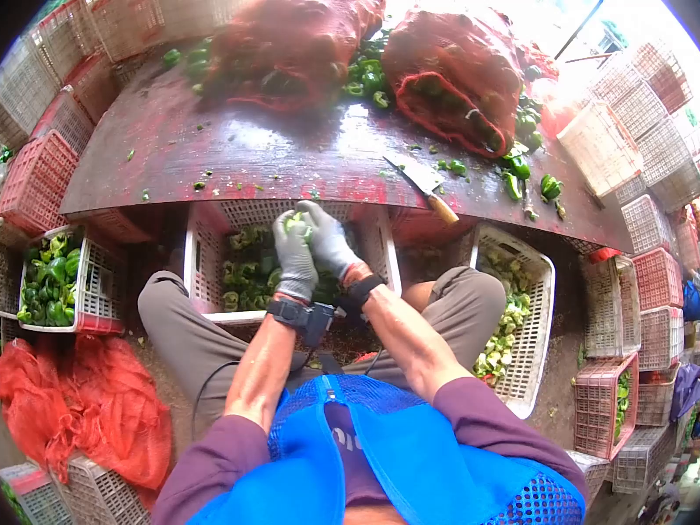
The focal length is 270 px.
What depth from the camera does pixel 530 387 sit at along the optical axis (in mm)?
616

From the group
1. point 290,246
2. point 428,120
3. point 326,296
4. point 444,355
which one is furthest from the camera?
point 326,296

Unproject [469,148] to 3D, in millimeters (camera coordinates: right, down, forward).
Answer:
(348, -339, 686)

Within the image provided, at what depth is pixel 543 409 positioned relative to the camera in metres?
0.84

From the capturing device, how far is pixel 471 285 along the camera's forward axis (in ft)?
1.64

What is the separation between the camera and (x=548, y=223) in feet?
2.24

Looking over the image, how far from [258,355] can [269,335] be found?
0.113ft

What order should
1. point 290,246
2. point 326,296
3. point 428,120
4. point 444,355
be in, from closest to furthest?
point 444,355, point 290,246, point 428,120, point 326,296

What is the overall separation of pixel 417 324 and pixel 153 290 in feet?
1.56

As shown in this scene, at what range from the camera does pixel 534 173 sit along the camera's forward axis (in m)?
0.76

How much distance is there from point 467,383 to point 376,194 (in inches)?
18.04

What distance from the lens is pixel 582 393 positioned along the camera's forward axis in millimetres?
826

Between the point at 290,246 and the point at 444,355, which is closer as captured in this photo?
the point at 444,355

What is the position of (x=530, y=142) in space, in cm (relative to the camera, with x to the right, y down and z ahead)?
(66.0, -45.5, 76.1)

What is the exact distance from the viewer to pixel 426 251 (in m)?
0.93

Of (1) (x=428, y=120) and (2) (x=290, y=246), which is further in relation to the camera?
(1) (x=428, y=120)

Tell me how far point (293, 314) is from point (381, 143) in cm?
51.1

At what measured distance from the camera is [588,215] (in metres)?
0.74

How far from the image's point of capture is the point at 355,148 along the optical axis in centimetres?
64.7

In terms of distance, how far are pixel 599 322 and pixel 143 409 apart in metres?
2.01

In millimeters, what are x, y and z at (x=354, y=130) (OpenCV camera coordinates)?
(10, -356, 663)

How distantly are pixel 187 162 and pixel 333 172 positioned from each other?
1.287 ft
